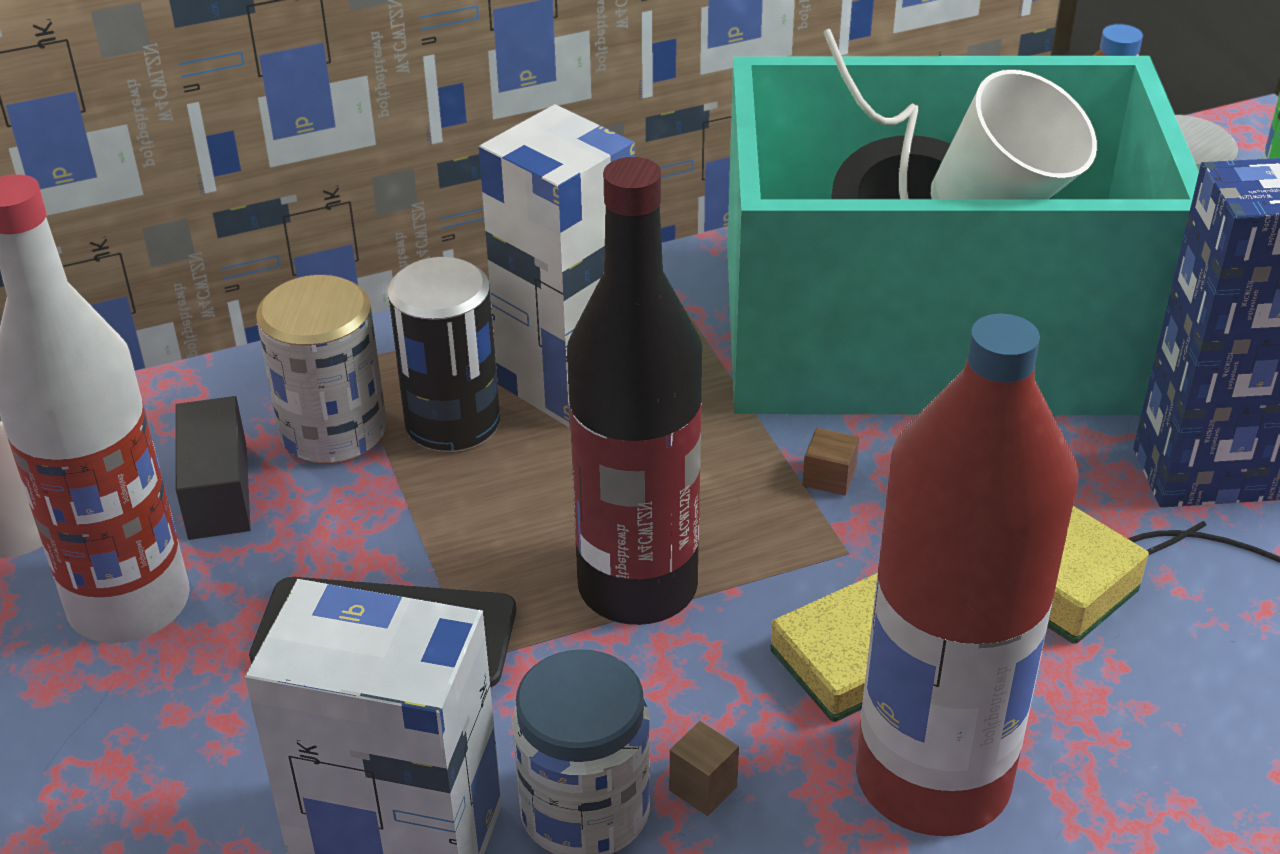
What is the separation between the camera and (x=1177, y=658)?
1.034 meters

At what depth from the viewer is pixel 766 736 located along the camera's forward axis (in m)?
0.991

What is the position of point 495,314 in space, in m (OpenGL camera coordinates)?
(-0.100, 0.078, -1.190)

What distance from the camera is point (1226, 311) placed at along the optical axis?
1.028m

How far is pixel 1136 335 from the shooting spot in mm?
1158

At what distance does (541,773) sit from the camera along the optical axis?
0.884 m

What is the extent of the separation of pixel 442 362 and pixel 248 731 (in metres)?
0.270

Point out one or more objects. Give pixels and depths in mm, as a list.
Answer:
- can (322, 368): 1114 mm

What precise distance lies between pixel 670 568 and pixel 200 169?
2.438ft

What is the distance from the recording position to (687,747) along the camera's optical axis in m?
0.941

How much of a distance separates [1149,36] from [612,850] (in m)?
2.486

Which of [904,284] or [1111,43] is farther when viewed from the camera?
[1111,43]

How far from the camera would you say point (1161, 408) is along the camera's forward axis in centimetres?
111.8

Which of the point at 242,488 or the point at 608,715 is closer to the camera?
the point at 608,715

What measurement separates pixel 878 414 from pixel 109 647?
1.751 feet

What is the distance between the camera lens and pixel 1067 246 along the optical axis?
43.75 inches

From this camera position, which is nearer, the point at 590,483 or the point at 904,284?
the point at 590,483

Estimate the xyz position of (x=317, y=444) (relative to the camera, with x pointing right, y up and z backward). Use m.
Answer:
(-0.216, -0.012, -1.156)
